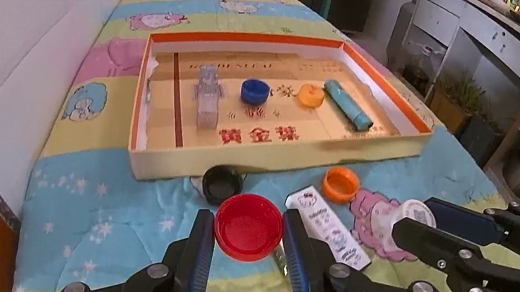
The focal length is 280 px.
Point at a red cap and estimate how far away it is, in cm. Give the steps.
Location: (249, 224)
Edges: (248, 193), (248, 261)
Span in the image = 261 - 193 = 68 px
Actual span ≈ 3.0 cm
Distance = focal length · actual span / span in the image = 280 · 3.0 / 68 = 12.4 cm
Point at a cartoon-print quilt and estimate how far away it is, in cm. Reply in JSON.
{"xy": [94, 224], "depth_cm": 17.3}
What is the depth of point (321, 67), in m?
0.39
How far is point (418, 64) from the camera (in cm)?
139.1
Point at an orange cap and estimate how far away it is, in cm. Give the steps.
Location: (340, 183)
Edges: (323, 176), (356, 193)
Span in the image = √((356 - 323)² + (193 - 176)²) = 37 px
Actual span ≈ 3.1 cm
Distance = focal length · actual span / span in the image = 280 · 3.1 / 37 = 23.5 cm
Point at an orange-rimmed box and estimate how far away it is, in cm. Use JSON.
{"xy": [279, 133], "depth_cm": 27.0}
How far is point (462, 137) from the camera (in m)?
1.08
